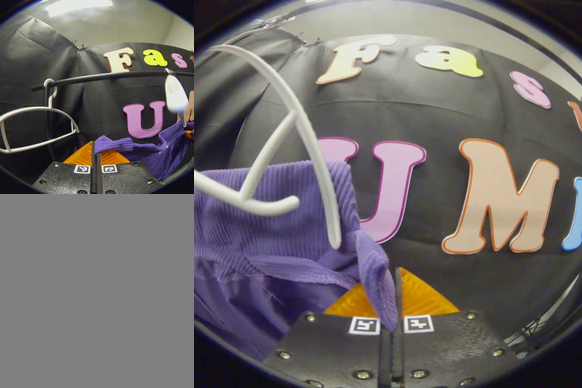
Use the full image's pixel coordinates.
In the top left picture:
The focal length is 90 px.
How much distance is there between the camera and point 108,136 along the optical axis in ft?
1.641

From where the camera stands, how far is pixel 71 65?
0.610 m

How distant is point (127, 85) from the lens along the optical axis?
1.907 feet

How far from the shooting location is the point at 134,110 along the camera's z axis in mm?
526

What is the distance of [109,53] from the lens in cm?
70.0

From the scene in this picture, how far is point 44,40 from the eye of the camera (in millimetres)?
369

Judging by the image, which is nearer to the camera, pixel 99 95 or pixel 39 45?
pixel 39 45

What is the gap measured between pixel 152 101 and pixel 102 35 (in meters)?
0.945

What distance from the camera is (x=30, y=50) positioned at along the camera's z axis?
0.934 feet

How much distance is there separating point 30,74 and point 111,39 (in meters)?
0.945

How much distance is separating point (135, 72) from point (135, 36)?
3.237ft

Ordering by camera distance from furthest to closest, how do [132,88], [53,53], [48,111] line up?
[132,88], [53,53], [48,111]

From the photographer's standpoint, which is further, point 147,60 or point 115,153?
point 147,60

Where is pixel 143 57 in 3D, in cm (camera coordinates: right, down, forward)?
(39.6, -38.6, 61.6)

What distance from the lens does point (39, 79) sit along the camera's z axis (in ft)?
1.125

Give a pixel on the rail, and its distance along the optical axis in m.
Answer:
(112, 76), 0.207 m

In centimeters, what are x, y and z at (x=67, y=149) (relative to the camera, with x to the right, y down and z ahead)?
(-16.8, 33.6, 40.0)

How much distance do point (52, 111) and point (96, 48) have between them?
0.796m
